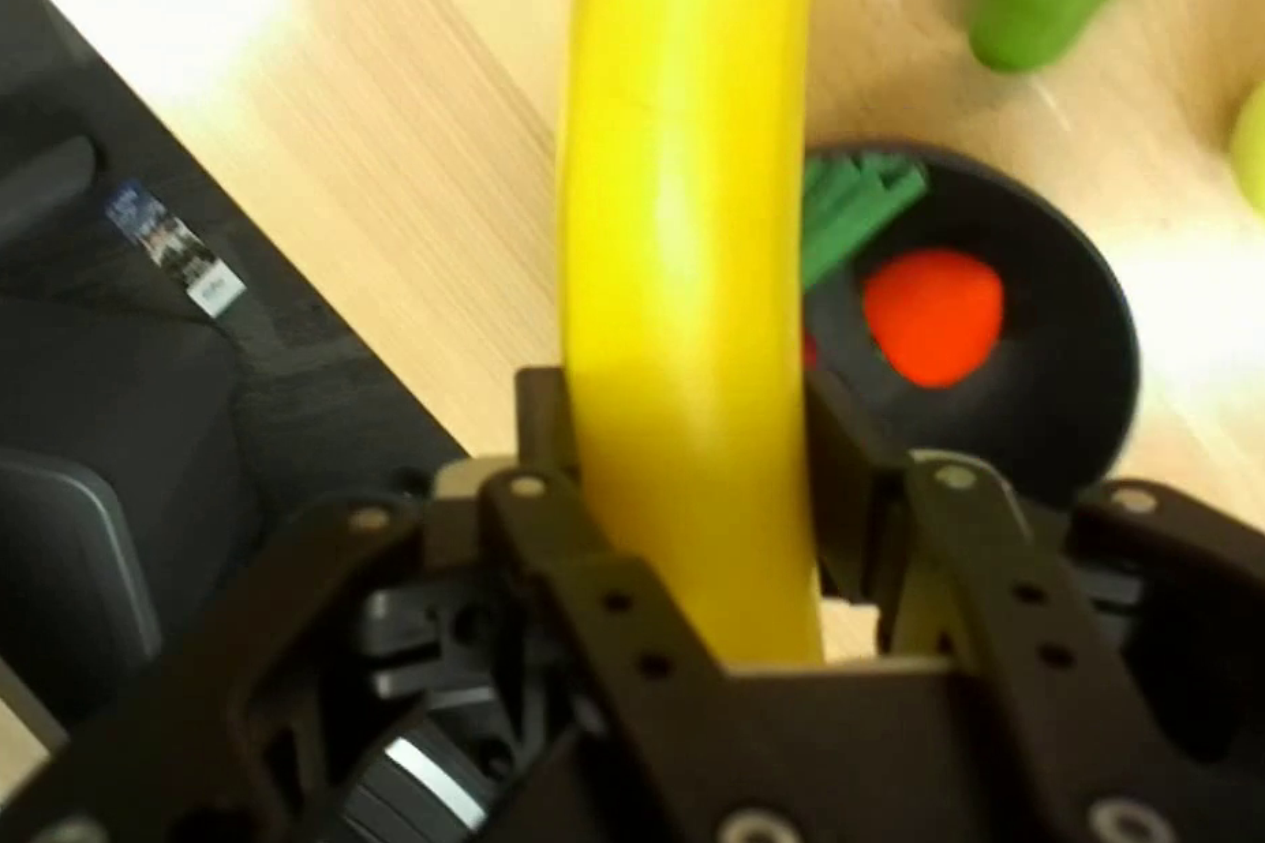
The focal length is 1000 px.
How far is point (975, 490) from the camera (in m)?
0.119
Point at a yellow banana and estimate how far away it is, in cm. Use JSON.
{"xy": [689, 187], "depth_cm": 14.0}
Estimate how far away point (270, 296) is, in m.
1.474
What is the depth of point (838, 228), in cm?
33.2
